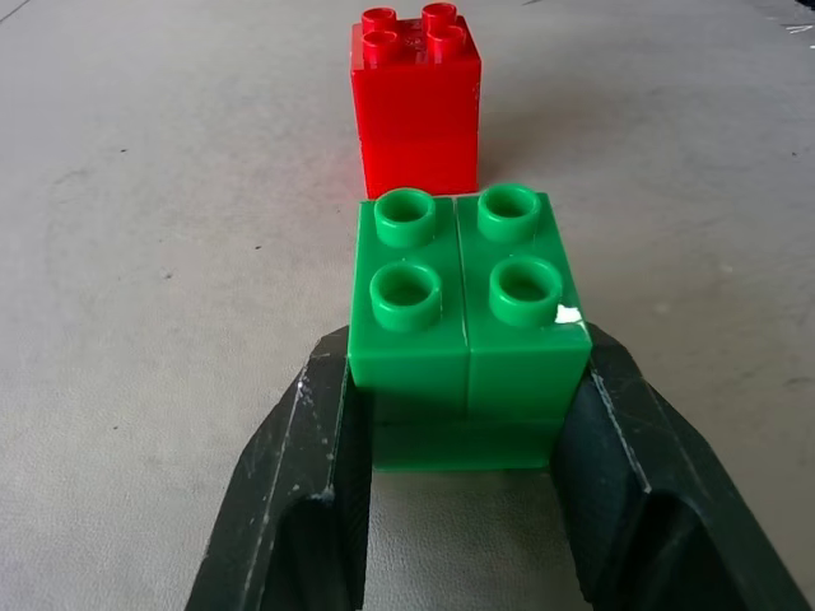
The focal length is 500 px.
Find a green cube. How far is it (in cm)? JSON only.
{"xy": [409, 355], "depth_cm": 7.0}
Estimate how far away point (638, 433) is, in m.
0.064
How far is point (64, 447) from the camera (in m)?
0.094
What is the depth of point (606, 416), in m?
0.067
